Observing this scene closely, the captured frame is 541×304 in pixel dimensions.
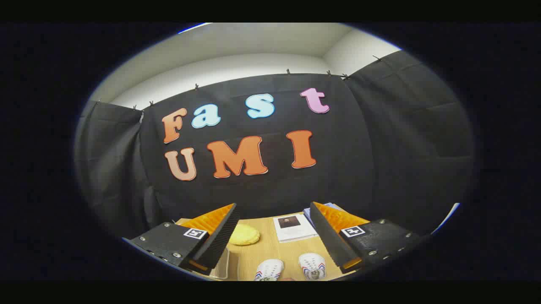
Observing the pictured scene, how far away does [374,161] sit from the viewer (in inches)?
36.25

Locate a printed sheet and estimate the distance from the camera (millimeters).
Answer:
[293, 227], 696 millimeters

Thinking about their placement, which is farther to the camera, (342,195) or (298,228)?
(342,195)

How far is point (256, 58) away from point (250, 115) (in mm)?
876

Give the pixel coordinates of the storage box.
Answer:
[223, 264]

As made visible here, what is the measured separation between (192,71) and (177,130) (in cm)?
81.3

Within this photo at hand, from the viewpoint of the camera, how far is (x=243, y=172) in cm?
86.9

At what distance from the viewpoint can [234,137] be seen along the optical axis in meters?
0.865

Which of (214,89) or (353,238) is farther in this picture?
(214,89)

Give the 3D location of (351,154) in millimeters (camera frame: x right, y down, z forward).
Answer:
(574, -27, 924)

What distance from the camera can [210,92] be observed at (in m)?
0.852

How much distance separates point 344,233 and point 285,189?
2.745 feet

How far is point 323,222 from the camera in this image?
0.328 ft

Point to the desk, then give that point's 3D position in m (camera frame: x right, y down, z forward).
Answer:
[262,255], at (-0.055, 0.514, 0.477)

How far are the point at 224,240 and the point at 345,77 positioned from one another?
4.847 feet

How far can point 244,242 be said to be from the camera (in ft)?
1.599

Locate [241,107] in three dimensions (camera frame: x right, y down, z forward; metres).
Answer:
(-0.225, -0.387, 0.867)

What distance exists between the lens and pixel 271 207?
2.889 ft

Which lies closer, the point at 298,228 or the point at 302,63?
the point at 298,228

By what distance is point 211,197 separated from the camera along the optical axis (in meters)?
0.861
